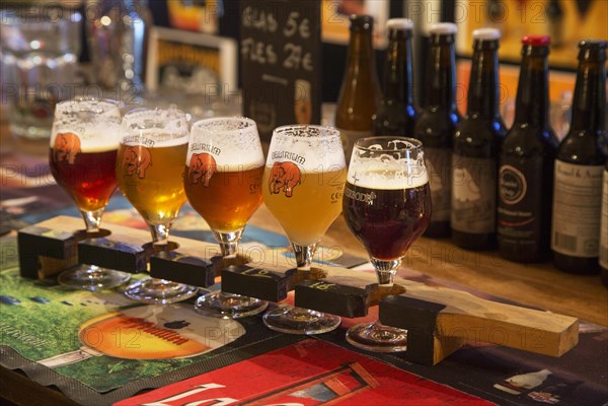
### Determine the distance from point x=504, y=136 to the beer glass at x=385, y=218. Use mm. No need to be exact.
Around 267 mm.

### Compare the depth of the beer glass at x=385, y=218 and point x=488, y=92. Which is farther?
Point x=488, y=92.

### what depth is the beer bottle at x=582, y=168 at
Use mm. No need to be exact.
Around 1235 mm.

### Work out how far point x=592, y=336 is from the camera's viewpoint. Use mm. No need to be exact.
Around 1125 mm.

